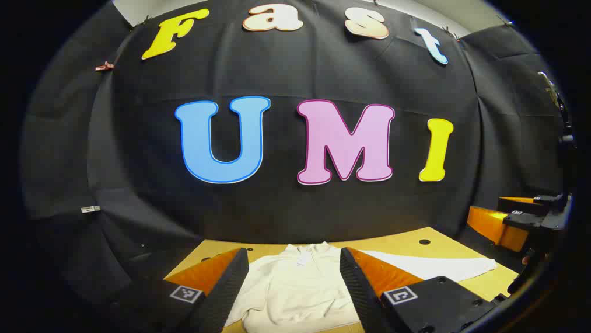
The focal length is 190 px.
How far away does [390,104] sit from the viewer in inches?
23.22

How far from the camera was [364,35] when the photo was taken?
538mm

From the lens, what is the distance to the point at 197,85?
0.548 m

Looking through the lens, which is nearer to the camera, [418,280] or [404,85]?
[418,280]

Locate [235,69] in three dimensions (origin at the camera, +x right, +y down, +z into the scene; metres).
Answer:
(-0.211, -0.389, 0.552)

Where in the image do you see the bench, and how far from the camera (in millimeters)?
(437,242), 551 millimeters

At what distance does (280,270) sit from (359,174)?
1.501 feet

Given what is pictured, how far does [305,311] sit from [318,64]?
855mm

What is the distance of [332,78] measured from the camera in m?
0.577

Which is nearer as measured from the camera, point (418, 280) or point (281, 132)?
point (418, 280)

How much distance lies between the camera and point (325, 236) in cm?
69.2

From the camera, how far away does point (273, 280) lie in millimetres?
476

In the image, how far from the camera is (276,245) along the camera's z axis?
71.2 cm

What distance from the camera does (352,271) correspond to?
0.356 feet

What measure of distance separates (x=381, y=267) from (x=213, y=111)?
0.644 metres

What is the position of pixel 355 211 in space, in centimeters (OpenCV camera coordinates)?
(22.5, 19.1, 66.2)

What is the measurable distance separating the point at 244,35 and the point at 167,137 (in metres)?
0.530
